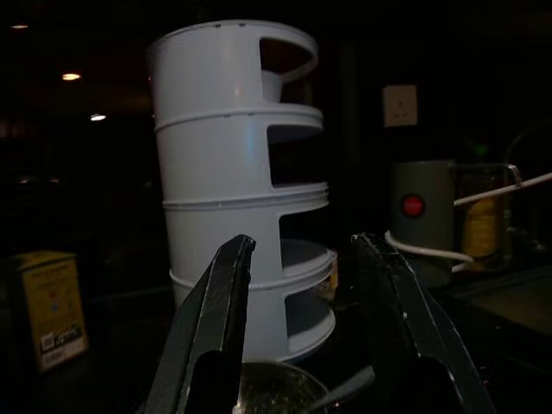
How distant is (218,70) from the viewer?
0.393 meters

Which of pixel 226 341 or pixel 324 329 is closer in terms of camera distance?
pixel 226 341

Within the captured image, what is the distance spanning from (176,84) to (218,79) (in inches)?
2.12

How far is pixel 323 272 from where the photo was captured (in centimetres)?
47.5

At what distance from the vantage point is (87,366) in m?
0.484

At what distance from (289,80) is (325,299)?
37.2 centimetres

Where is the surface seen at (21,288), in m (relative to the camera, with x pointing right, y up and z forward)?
(-0.324, -0.105, 0.436)

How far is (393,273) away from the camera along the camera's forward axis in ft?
0.268

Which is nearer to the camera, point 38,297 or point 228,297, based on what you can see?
point 228,297

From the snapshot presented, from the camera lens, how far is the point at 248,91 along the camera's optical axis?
1.306 feet

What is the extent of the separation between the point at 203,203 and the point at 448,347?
1.186 ft

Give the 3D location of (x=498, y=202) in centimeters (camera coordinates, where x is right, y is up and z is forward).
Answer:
(46.5, 0.6, 73.2)

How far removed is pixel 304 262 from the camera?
19.00 inches

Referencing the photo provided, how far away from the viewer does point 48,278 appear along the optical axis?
1.515 feet

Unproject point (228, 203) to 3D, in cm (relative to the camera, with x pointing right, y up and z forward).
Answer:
(-5.8, 0.2, 40.2)

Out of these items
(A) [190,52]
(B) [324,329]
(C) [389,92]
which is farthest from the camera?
(C) [389,92]

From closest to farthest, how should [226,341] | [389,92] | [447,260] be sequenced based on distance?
[226,341], [447,260], [389,92]

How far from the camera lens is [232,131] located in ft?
1.302

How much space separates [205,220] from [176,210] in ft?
0.142

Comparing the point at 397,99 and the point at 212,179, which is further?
the point at 397,99

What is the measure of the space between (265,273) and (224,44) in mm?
267

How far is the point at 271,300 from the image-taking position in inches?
16.54

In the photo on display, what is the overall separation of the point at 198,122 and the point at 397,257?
0.351 metres
